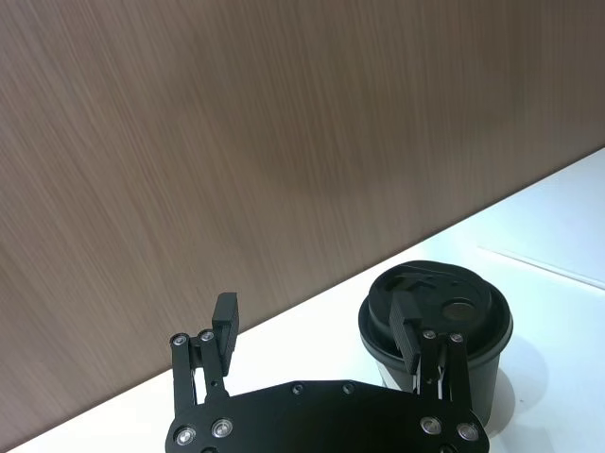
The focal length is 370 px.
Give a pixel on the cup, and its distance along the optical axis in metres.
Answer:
[435,302], 0.220 metres

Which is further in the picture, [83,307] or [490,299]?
[83,307]

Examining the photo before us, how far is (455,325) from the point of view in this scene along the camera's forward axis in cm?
20.1

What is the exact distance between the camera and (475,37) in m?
0.430

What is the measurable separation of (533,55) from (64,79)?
528 mm

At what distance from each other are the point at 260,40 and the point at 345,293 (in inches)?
10.93

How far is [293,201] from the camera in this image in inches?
15.68

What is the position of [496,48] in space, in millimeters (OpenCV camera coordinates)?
(237, -218, 447)

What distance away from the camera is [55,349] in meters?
0.340

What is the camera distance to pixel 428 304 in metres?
0.220

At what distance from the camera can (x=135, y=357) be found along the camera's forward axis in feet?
1.229

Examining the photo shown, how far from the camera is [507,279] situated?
0.380 metres

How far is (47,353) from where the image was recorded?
1.108 ft

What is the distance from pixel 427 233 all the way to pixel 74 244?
1.329 feet

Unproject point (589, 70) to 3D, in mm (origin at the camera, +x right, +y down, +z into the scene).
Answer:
(408, -225, 523)

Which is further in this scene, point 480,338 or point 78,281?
point 78,281

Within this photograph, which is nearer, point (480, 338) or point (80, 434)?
point (480, 338)

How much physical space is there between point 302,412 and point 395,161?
366mm
